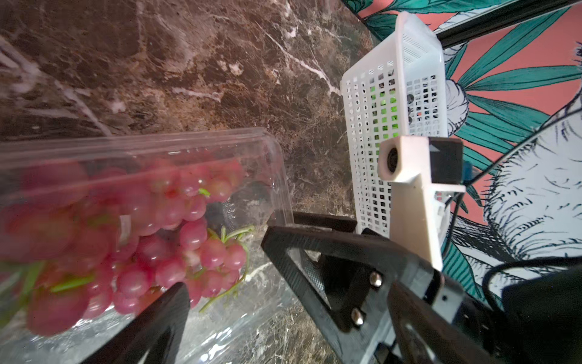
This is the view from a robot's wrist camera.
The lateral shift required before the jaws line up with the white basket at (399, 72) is 0.134 meters to the right.
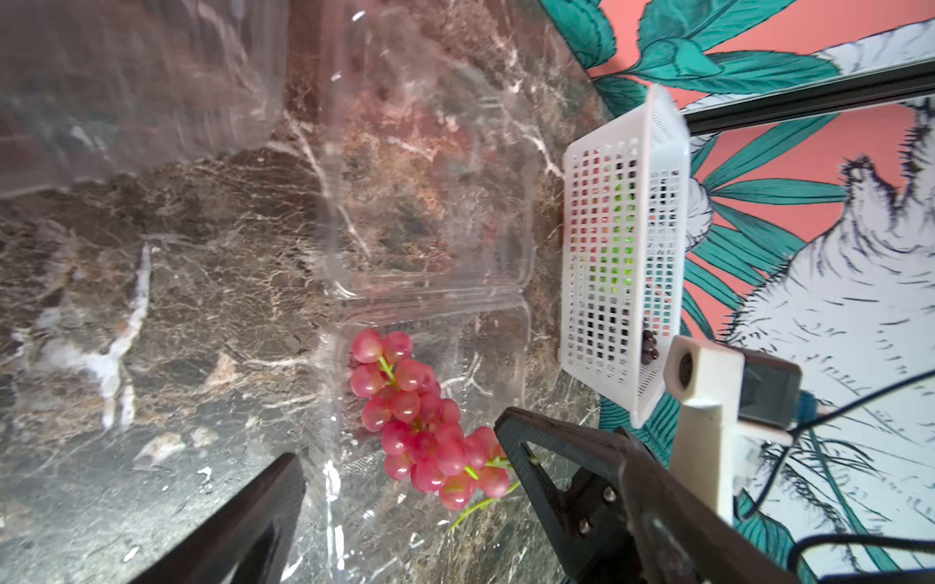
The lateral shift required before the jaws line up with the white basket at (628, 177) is 0.175 meters to the right.
